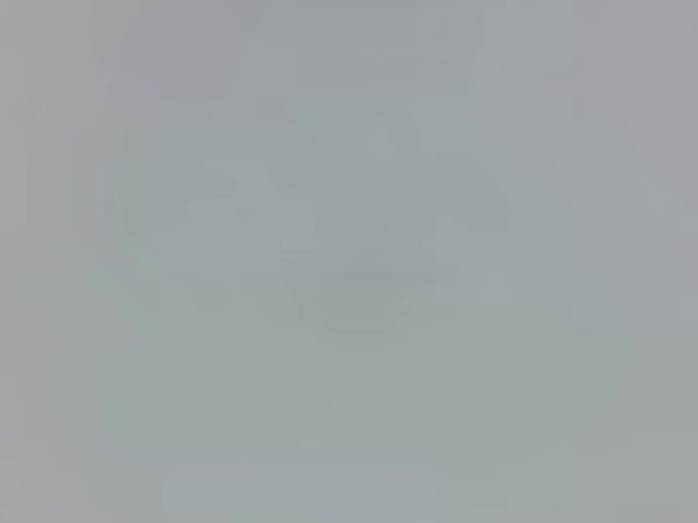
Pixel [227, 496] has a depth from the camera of 31.5 in.
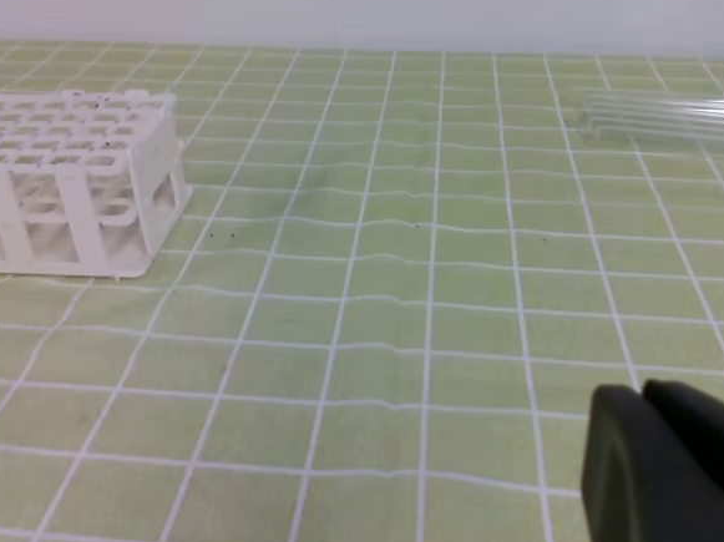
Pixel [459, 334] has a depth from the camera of 14.9 in.
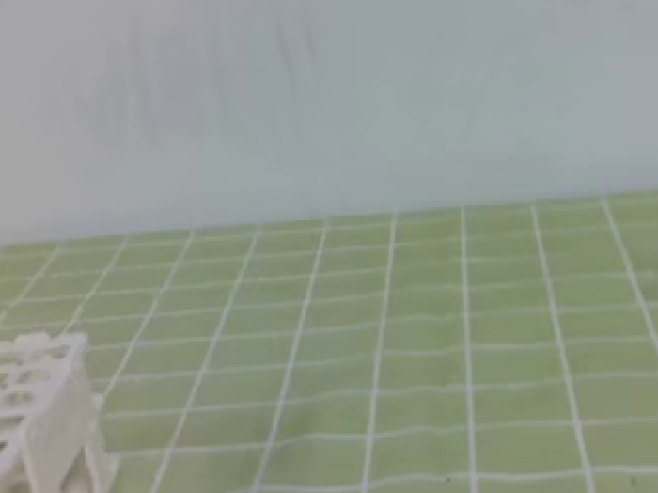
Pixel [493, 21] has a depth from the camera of 29.5 in.
